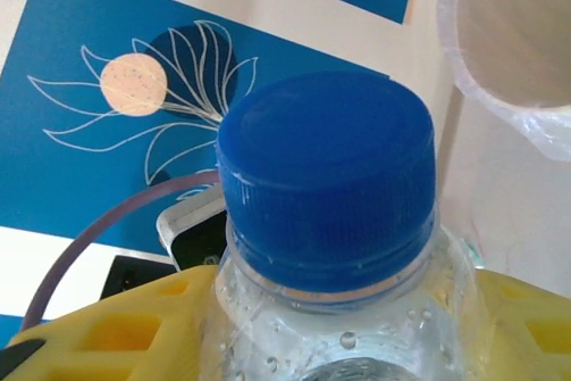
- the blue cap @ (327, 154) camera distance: 0.07 m
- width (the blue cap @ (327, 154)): 0.03 m
